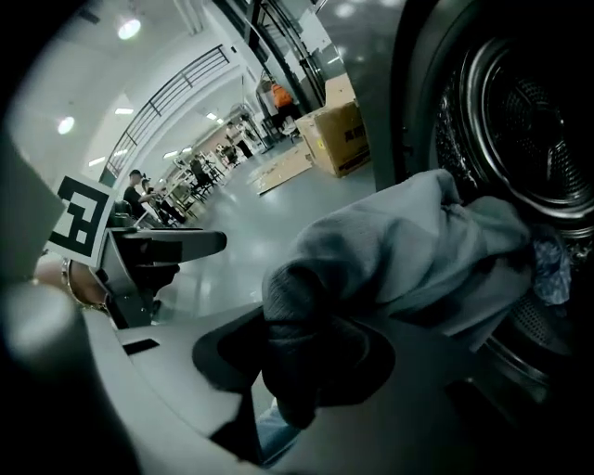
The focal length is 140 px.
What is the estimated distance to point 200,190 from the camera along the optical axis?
12.063 ft

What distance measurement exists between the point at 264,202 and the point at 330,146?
77.7 cm

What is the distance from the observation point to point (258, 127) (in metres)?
3.282

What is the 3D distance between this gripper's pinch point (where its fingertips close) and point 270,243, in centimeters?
81.7

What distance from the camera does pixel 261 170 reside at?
84.94 inches

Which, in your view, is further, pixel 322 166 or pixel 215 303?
pixel 322 166

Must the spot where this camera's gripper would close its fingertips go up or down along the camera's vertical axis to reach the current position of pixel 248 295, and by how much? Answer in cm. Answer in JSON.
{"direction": "down", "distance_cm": 29.1}

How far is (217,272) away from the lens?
99.3 centimetres

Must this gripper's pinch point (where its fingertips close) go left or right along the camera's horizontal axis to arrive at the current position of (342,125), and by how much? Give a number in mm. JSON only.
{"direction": "right", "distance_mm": 303}

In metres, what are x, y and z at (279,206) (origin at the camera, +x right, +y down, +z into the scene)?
(-0.142, -0.230, 1.148)

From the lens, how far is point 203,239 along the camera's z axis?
0.116 m

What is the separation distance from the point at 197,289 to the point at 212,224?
985 mm

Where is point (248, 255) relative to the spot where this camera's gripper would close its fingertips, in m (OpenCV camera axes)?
(-0.332, 0.098, 0.834)

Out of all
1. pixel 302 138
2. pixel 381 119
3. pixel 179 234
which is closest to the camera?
pixel 179 234

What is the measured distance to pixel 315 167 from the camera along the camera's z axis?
1.301 m

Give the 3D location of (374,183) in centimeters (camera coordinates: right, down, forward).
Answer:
(49.8, -32.6, 80.4)

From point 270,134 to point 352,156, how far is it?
3.271 meters

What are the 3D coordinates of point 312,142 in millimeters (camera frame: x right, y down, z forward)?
(123, -733, 1000)

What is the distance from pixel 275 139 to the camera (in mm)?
3277

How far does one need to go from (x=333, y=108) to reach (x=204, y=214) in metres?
2.514

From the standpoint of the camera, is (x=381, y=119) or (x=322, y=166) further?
(x=322, y=166)

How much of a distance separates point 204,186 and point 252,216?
371.2cm

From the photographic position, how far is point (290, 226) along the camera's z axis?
36.19 inches

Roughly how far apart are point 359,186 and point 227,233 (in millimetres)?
1234

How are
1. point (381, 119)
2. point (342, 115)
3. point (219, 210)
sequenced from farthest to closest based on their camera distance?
1. point (219, 210)
2. point (342, 115)
3. point (381, 119)

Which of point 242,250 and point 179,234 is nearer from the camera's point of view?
point 179,234

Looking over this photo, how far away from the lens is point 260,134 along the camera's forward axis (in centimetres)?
339.1
